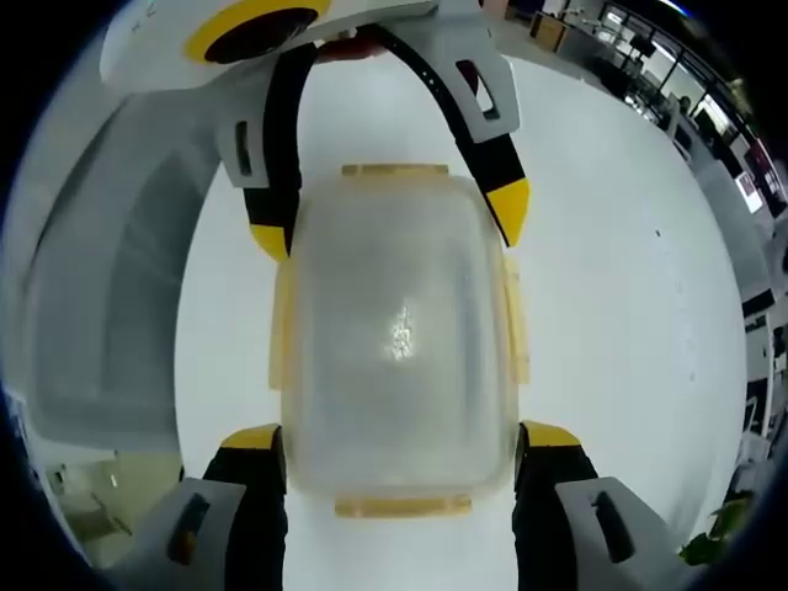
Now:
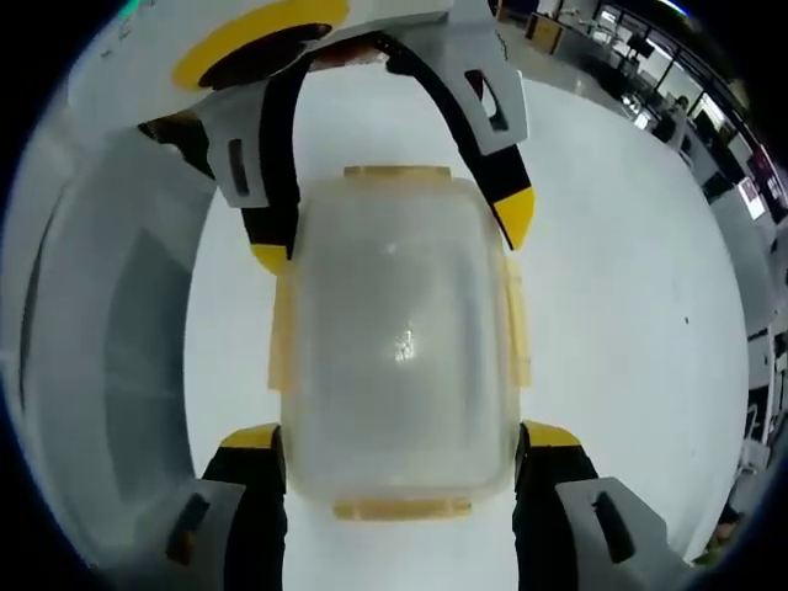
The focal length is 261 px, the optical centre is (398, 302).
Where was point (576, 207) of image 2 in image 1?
[530, 128]
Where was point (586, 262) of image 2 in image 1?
[537, 159]
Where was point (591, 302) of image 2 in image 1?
[543, 182]
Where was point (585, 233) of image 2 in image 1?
[537, 143]
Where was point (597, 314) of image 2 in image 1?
[550, 192]
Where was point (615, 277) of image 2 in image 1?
[568, 174]
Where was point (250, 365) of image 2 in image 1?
hidden
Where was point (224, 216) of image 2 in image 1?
hidden
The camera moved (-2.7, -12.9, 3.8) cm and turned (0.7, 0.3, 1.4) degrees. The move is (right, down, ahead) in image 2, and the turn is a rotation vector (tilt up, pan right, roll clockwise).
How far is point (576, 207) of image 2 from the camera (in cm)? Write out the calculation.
In image 1: (530, 128)
Lens distortion: too large to triangulate
Depth ~ 22.3 cm
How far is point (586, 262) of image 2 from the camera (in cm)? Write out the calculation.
In image 1: (537, 159)
Lens distortion: too large to triangulate
Depth ~ 20.3 cm
